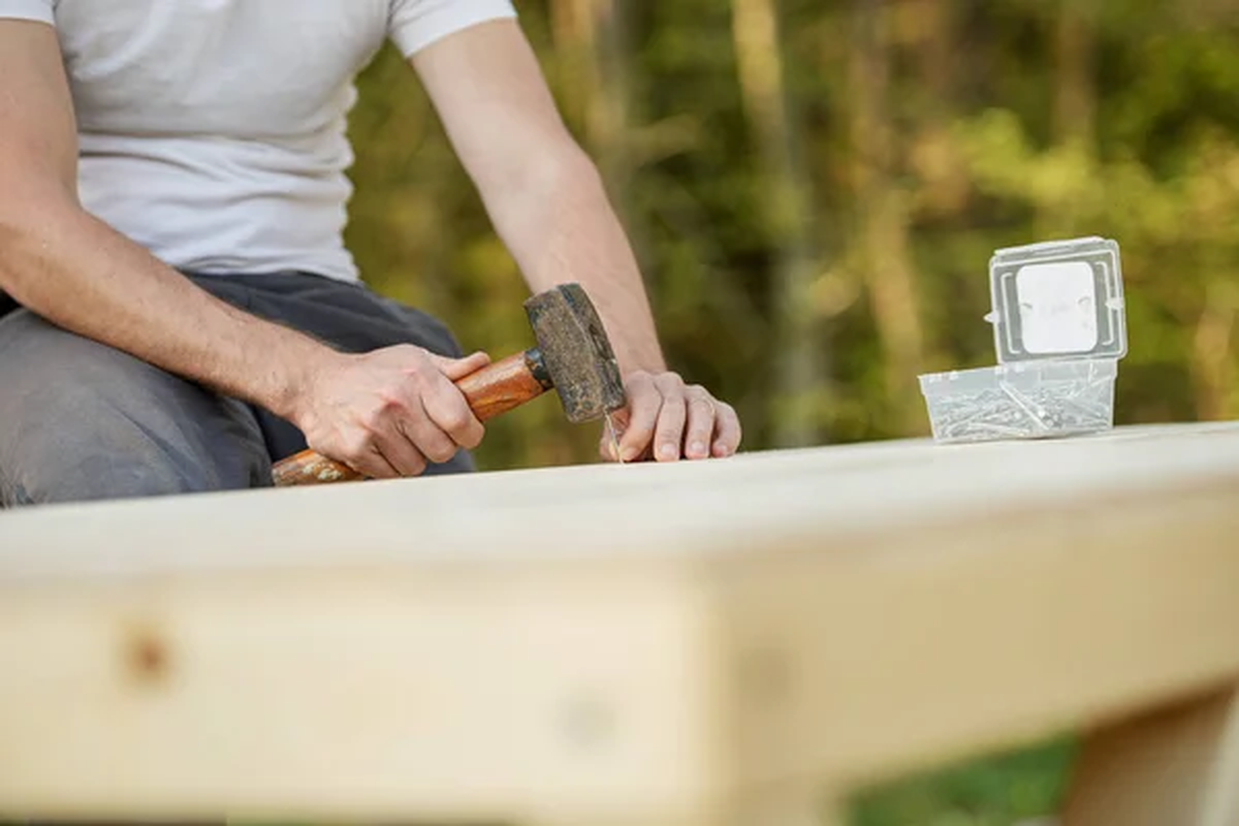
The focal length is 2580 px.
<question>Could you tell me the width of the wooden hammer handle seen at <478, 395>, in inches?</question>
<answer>1.2 inches, roughly.</answer>
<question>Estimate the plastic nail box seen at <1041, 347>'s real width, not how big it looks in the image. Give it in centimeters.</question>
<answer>About 10.1 centimeters.</answer>
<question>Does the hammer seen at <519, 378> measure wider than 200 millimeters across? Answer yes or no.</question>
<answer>No</answer>
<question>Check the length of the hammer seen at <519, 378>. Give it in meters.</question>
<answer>It measures roughly 0.243 meters.</answer>
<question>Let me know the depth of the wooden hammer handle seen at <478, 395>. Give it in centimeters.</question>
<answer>Roughly 172.7 centimeters from the viewpoint.</answer>
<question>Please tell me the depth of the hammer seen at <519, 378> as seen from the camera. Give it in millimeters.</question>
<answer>About 1738 millimeters.</answer>
